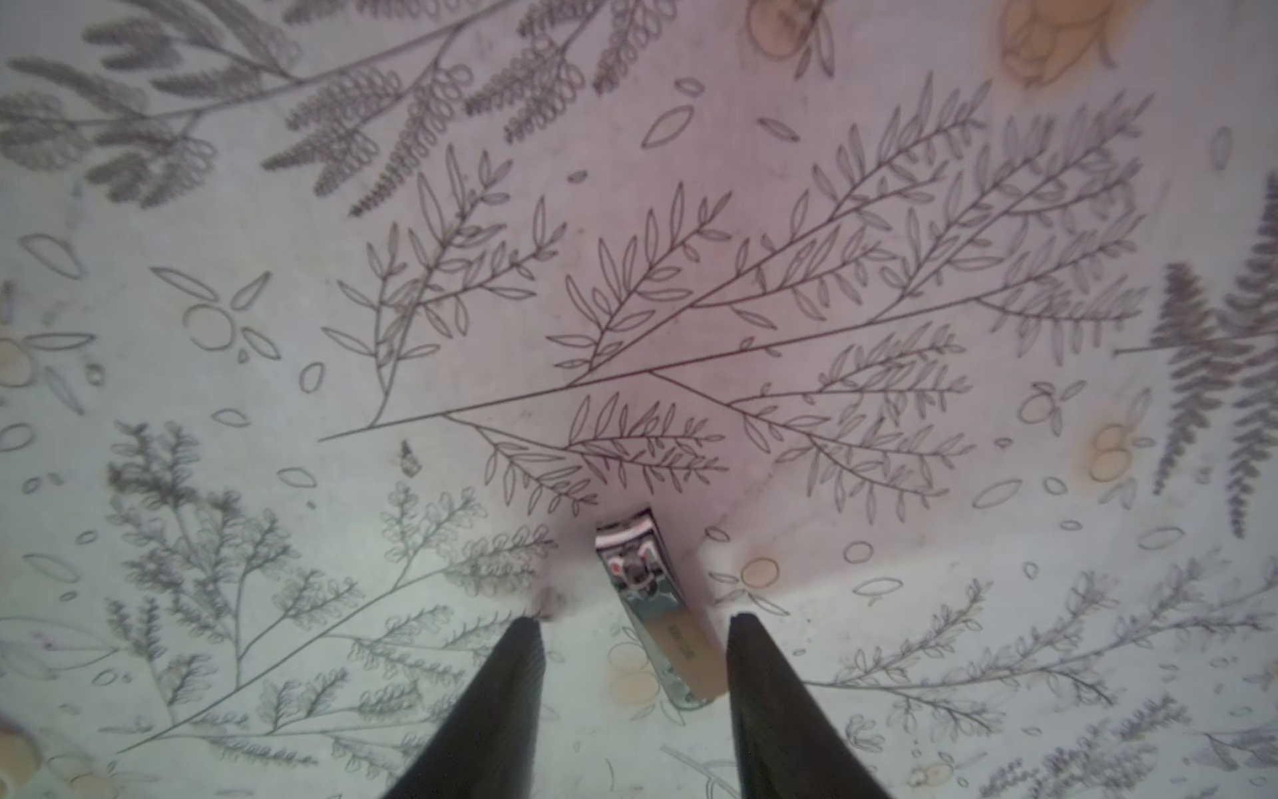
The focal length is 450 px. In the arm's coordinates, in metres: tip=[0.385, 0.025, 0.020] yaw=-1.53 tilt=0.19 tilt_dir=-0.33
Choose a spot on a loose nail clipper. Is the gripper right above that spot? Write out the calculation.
Loose nail clipper: at (657, 616)
Going straight down, the gripper lands at: (632, 630)
Error right in the image ≈ 0.006 m
Error up in the image ≈ 0.004 m
Image right, in the arm's axes = (cos(yaw), sin(yaw)) = (cos(-1.53), sin(-1.53)) = (0.041, -0.999)
Image up, in the arm's axes = (-sin(yaw), cos(yaw)) = (0.999, 0.041)
Move = error right × image right + error up × image up = 0.006 × (0.041, -0.999) + 0.004 × (0.999, 0.041) = (0.004, -0.006) m
Target = tip + move = (0.385, 0.025) + (0.004, -0.006) = (0.389, 0.019) m
Distance to move = √(0.004² + (-0.006)²) = 0.007 m
Lined up (within 0.02 m)? 0.007 < 0.02, so yes
